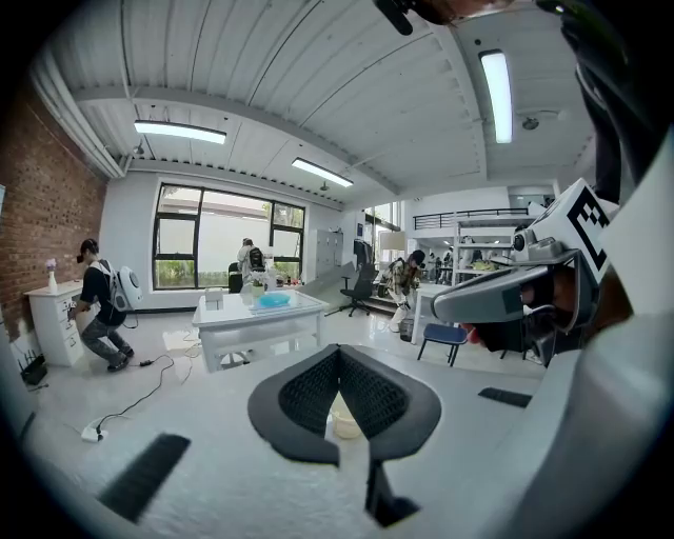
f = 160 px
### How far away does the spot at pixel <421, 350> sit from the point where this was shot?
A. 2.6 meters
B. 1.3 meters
B.

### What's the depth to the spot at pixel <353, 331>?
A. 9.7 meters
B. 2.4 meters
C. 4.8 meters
B.

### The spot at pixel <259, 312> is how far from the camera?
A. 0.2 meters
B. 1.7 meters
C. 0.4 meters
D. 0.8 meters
D.

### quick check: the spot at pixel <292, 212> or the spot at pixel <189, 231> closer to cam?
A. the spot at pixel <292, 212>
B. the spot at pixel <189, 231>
B.

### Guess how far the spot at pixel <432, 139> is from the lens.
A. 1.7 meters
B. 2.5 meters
A.

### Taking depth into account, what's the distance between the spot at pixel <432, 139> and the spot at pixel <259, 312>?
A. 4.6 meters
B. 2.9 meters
B.

